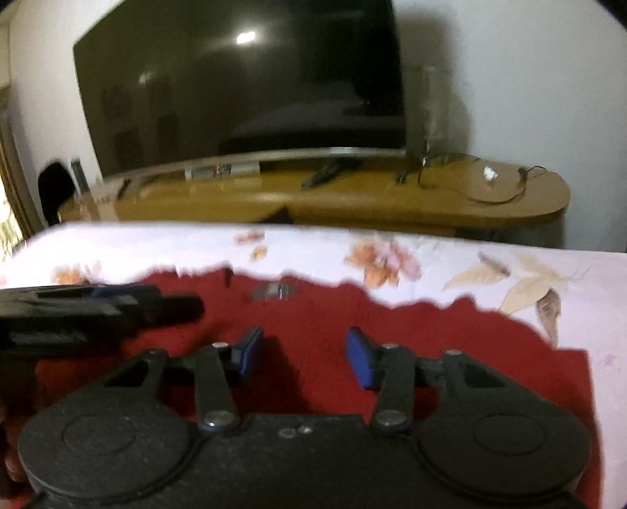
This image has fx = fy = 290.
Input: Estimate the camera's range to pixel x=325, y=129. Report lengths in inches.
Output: Around 26.1 inches.
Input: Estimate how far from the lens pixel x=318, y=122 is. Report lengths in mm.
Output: 655 millimetres.
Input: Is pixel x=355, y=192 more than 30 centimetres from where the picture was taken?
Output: yes
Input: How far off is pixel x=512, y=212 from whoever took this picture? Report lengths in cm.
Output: About 47.8 centimetres from the camera.
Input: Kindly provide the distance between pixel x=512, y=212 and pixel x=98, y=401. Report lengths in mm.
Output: ~662 millimetres
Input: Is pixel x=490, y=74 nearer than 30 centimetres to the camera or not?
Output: no
